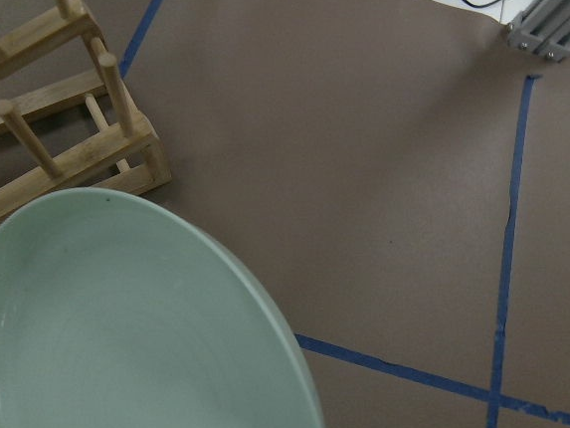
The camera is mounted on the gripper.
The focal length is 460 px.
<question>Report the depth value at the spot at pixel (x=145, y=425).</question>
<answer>20.0 cm from the camera.</answer>
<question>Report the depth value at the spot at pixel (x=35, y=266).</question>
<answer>22.0 cm from the camera.</answer>
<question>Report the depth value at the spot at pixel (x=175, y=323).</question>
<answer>20.0 cm from the camera.</answer>
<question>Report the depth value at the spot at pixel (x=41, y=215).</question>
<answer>20.7 cm from the camera.</answer>
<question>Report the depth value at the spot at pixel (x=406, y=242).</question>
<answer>41.8 cm from the camera.</answer>
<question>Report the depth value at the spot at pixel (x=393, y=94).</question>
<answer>46.7 cm from the camera.</answer>
